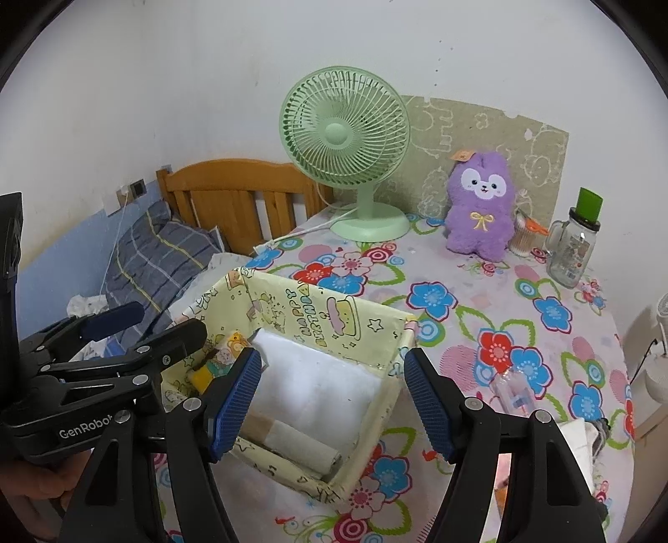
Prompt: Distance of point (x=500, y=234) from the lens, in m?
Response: approximately 0.386 m

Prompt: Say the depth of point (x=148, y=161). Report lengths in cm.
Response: approximately 95.5 cm

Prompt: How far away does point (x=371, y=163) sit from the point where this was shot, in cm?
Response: approximately 36.3 cm

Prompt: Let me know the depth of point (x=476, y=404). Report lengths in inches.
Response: approximately 2.8 in

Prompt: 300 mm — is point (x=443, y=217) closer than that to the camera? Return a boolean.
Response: false

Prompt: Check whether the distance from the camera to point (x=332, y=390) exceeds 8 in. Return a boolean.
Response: true

